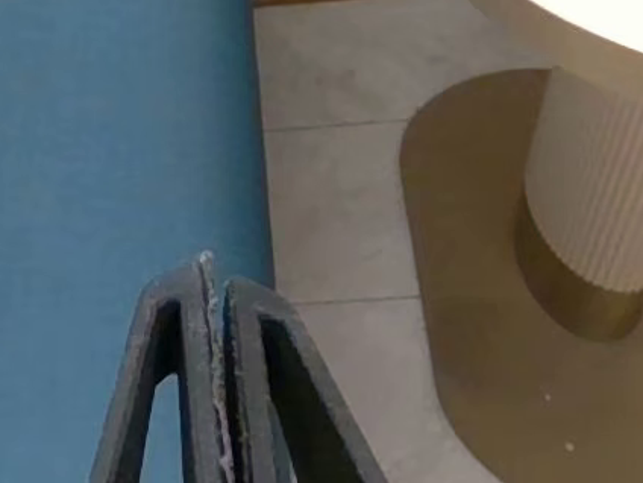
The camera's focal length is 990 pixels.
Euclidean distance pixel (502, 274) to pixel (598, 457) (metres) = 0.29
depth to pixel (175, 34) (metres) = 0.92
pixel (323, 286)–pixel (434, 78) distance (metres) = 0.46
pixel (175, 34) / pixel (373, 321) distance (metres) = 0.56
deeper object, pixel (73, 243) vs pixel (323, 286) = pixel (323, 286)
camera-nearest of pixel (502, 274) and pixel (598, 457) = pixel (598, 457)
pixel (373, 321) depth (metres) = 1.36
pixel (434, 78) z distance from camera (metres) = 1.68
